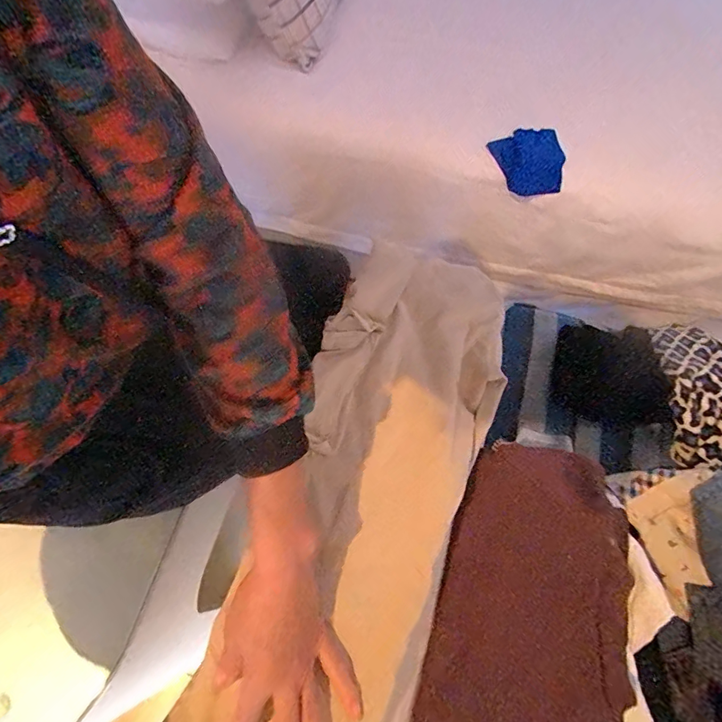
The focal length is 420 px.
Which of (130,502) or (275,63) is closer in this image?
(130,502)

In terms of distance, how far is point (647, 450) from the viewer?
70.0 cm

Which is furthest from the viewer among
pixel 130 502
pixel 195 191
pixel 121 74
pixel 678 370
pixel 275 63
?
pixel 275 63

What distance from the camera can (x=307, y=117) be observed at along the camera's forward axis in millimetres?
947

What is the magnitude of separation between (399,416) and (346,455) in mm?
70

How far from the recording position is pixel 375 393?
0.46 metres

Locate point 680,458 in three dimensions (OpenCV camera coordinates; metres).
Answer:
(0.509, 0.156, 0.676)

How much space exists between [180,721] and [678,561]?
1.998ft

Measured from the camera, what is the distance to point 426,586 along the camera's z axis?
15.94 inches

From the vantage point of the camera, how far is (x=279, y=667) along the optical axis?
1.062ft

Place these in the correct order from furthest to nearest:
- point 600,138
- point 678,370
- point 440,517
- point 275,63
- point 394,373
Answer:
point 600,138, point 275,63, point 678,370, point 394,373, point 440,517

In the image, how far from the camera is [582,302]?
3.500ft

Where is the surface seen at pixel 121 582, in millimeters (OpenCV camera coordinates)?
(-261, 241, 462)

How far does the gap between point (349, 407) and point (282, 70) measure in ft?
2.71

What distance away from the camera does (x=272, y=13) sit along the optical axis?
0.85 m

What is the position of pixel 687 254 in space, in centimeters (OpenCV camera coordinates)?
(70.5, -22.9, 91.6)

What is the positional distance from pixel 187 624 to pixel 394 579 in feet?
1.45

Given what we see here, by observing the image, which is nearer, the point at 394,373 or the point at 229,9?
the point at 394,373

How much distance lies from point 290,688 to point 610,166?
1193 millimetres

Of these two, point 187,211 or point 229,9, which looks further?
point 229,9

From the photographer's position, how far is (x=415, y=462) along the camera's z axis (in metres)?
0.43

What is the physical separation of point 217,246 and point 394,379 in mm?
265

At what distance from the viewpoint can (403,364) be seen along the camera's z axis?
475 mm
